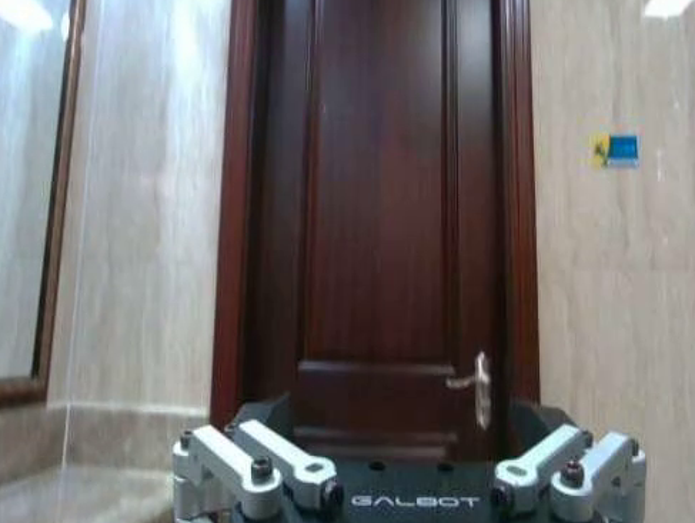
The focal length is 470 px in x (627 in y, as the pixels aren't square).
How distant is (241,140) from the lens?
4.256ft

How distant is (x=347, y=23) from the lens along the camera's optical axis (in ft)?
4.729

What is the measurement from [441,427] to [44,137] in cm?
125.1

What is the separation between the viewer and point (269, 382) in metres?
1.316

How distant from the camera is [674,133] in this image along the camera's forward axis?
3.958 feet

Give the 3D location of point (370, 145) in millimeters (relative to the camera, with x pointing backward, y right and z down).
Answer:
(-1386, 71, -261)

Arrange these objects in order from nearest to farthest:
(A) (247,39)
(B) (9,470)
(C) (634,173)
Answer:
(B) (9,470), (C) (634,173), (A) (247,39)

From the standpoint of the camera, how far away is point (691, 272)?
1155 millimetres

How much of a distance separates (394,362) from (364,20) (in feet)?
2.582

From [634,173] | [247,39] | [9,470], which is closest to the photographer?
[9,470]

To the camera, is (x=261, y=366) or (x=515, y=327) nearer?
(x=515, y=327)

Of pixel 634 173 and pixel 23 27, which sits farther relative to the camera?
pixel 23 27

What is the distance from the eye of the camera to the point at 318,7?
145.5 cm

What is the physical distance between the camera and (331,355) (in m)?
1.316

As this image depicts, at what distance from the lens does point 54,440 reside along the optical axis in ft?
3.938

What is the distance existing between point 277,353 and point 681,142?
1192 mm

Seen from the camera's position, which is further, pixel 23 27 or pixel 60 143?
pixel 23 27

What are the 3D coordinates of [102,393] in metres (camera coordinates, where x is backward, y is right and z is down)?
(-1.259, -0.638, 0.258)

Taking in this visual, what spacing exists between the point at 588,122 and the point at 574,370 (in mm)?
510

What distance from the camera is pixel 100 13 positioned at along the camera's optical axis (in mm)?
1407

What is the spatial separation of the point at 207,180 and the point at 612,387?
1151 millimetres

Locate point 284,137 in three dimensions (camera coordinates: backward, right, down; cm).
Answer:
(-140.6, -18.5, -27.8)

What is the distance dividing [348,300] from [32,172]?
0.928 m
